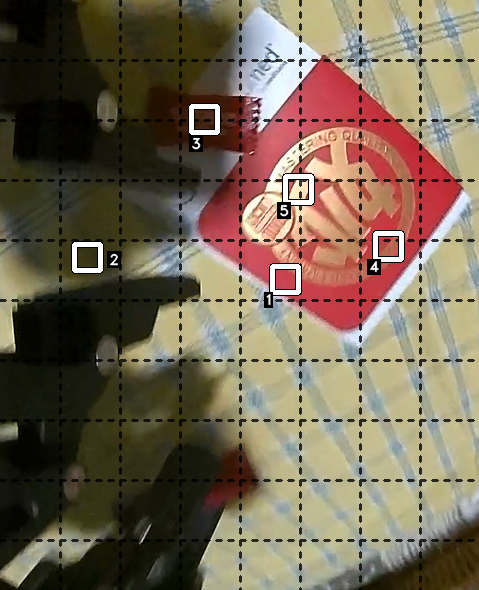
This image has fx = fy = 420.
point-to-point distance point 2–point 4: 14 cm
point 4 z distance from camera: 20 cm
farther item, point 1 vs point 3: Point 1
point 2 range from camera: 18 cm
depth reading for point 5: 18 cm
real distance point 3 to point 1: 8 cm
